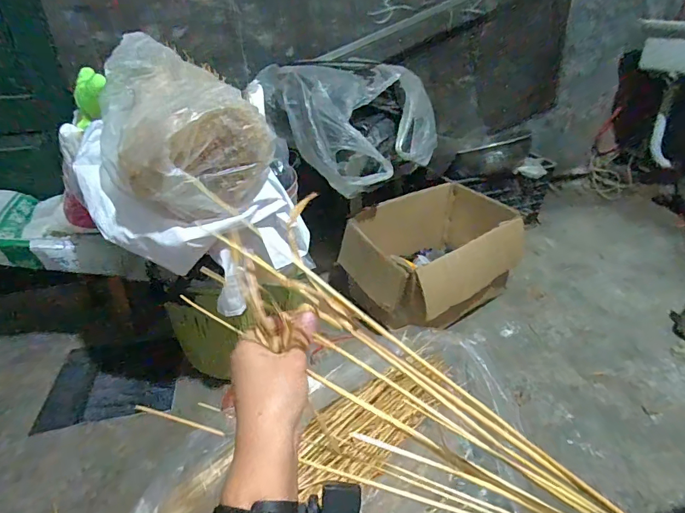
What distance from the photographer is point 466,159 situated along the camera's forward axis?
1.555 meters

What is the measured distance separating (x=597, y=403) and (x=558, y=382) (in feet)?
0.307

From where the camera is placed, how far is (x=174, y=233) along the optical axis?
2.264 feet

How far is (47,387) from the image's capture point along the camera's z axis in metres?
1.041

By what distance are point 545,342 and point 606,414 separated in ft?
0.766

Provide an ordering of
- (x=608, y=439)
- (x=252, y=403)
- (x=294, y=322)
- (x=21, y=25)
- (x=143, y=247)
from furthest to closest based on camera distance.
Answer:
(x=21, y=25) > (x=608, y=439) > (x=143, y=247) > (x=294, y=322) > (x=252, y=403)

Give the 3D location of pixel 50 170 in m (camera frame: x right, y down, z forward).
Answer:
(-0.914, -0.268, 1.279)

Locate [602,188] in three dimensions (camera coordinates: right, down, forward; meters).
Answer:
(1.368, -0.360, 2.224)

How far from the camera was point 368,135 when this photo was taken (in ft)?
3.876

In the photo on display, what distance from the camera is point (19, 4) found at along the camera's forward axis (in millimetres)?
1067

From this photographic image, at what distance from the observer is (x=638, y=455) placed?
0.942 metres

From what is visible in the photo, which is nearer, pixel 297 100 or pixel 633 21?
pixel 297 100

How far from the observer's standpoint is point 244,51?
1.401 meters

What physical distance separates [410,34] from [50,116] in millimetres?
1212

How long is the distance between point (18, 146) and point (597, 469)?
170.9 centimetres

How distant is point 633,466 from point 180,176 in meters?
1.096

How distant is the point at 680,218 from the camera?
2008 mm

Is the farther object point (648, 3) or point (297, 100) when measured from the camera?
point (648, 3)

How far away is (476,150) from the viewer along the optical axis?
1.525m

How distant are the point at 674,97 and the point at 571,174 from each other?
559 mm

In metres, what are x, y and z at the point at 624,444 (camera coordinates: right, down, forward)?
(0.637, 0.426, 0.957)

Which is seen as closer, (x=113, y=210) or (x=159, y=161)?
(x=159, y=161)

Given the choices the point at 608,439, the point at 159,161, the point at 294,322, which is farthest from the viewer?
the point at 608,439
